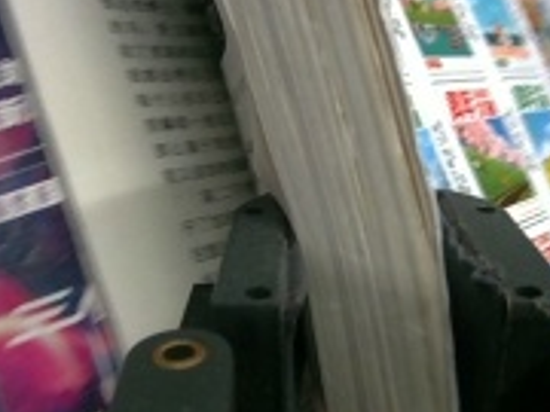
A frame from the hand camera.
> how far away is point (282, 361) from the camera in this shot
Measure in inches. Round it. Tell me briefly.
In this image, the depth of point (282, 361) is roughly 3 in.
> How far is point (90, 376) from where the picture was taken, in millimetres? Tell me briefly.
In this image, the depth of point (90, 376) is roughly 103 mm.
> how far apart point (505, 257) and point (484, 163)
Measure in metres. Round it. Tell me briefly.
A string stretched from point (505, 257) to point (484, 163) would measure 0.09 m.
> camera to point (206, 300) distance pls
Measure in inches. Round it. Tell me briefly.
Point (206, 300) appears at a camera distance of 3 in.
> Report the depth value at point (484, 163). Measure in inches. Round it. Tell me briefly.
The z-distance from the camera to point (484, 163) is 6 in.
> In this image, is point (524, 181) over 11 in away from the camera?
no
